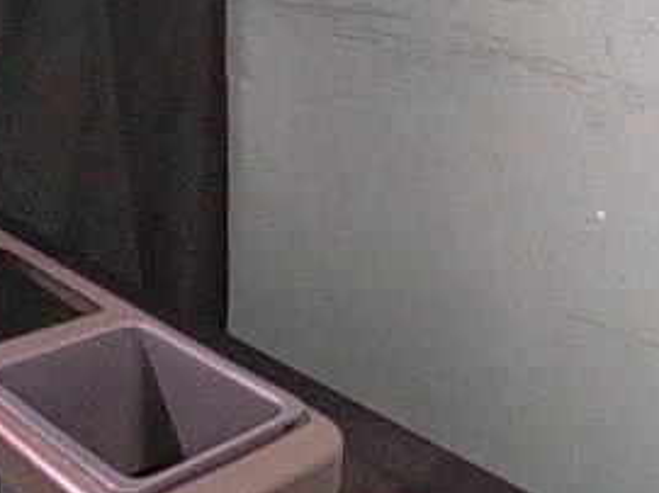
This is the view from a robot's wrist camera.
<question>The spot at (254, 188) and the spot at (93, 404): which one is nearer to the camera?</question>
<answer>the spot at (93, 404)</answer>
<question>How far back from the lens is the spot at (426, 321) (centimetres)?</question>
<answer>89.0 cm</answer>
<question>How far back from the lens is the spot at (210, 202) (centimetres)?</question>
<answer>101.0 cm</answer>
